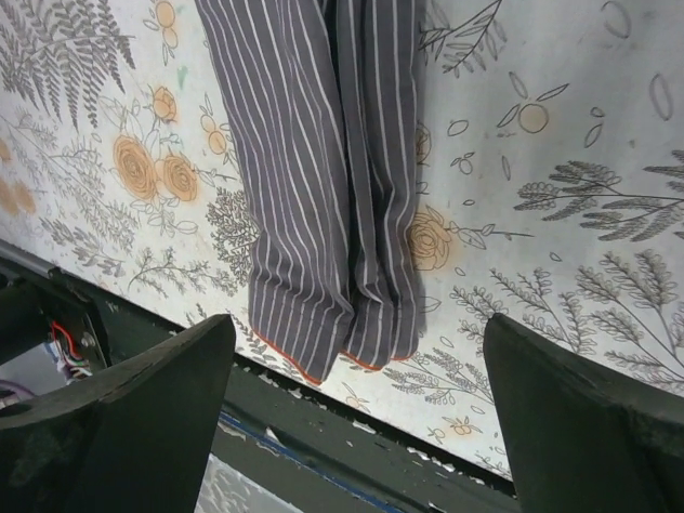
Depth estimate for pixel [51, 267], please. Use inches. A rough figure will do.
Roughly 17 in.
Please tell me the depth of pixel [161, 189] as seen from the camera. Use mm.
Roughly 279 mm.
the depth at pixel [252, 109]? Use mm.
Roughly 192 mm.
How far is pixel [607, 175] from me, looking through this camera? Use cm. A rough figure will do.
Roughly 14 cm.
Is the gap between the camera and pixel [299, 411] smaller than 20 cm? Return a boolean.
False
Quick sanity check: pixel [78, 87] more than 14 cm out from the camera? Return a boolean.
True
